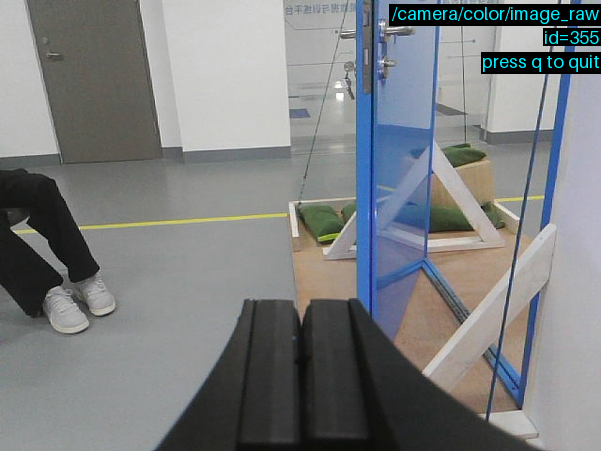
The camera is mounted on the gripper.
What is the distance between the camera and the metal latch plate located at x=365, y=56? Approximately 105.1 cm.
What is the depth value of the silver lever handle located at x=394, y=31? 116.4 cm or so.
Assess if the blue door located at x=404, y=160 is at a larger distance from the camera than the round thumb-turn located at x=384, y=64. yes
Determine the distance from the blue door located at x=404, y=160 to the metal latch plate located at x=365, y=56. roughly 51.7 cm
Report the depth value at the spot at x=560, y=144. Roughly 101.2 cm from the viewpoint.
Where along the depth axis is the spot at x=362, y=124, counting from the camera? Looks like 107.4 cm.
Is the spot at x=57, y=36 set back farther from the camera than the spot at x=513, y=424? yes
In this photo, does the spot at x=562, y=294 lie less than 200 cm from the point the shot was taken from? yes
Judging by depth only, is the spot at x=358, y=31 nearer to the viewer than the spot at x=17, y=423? yes
